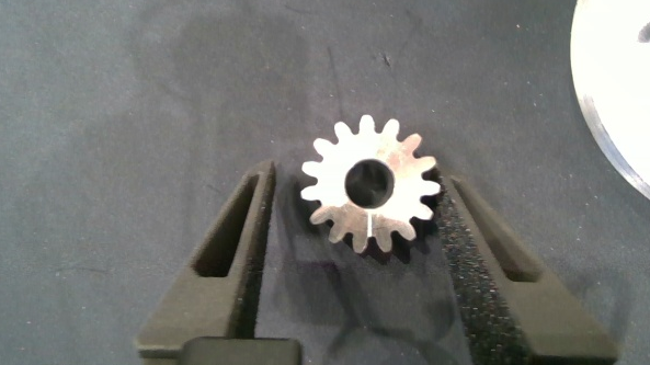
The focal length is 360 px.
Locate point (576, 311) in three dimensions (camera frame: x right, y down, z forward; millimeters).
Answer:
(50, 26, 70)

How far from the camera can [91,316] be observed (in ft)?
0.460

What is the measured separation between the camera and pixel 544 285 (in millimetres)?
76

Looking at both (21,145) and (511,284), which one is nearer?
(511,284)

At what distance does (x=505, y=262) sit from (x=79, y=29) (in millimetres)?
173

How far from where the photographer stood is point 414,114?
13.4cm

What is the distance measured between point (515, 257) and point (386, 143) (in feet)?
0.158

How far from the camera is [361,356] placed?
13.5 centimetres

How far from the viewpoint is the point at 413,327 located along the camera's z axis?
13.4 centimetres

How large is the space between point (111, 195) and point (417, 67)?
5.08 inches

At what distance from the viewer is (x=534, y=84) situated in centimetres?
13.2

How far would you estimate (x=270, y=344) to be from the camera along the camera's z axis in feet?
0.201

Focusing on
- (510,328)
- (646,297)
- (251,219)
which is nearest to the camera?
(510,328)

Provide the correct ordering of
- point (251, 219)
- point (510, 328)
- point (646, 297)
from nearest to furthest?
point (510, 328), point (251, 219), point (646, 297)

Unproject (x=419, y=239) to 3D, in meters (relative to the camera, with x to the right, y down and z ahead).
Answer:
(0.035, 0.021, 0.134)

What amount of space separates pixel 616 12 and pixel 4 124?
0.234 metres

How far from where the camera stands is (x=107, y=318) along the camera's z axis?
140 millimetres

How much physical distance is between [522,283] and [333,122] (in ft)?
0.274

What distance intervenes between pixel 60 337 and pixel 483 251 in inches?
6.36

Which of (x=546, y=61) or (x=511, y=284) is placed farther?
(x=546, y=61)

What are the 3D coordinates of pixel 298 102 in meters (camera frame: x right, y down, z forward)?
(-0.010, -0.031, 0.136)

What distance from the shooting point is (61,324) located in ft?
0.462
